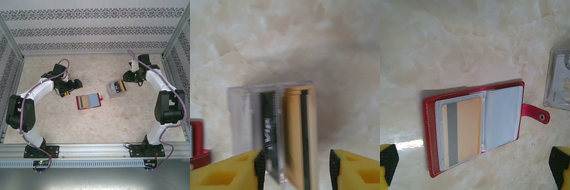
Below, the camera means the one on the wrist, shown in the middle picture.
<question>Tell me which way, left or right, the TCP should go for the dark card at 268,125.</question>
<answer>Left.</answer>
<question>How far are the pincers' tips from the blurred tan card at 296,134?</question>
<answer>About 2.5 in.</answer>
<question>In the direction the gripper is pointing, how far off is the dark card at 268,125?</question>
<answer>About 3.0 in.</answer>
